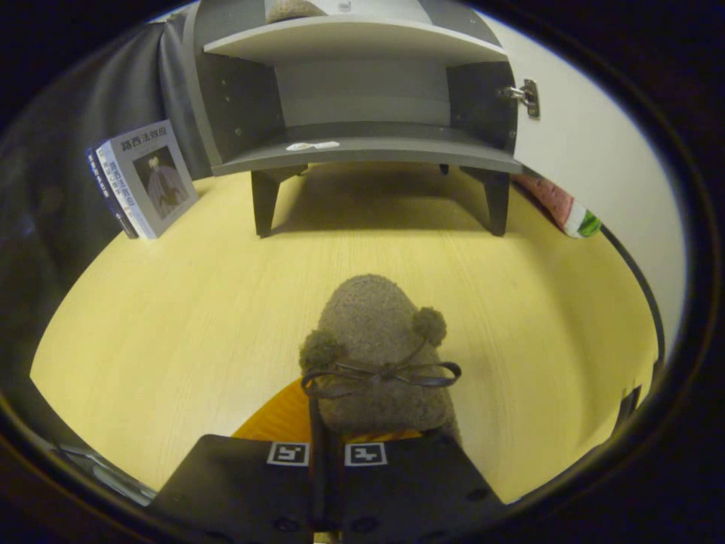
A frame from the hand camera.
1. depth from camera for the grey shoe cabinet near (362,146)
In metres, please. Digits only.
0.229
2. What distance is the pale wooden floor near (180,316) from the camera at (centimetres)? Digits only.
22.2
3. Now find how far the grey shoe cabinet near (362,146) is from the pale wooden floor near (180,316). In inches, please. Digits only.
11.6
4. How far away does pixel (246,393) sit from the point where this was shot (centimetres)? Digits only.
16.8
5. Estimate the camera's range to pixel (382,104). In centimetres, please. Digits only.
40.4
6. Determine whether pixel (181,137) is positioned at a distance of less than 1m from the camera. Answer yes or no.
yes
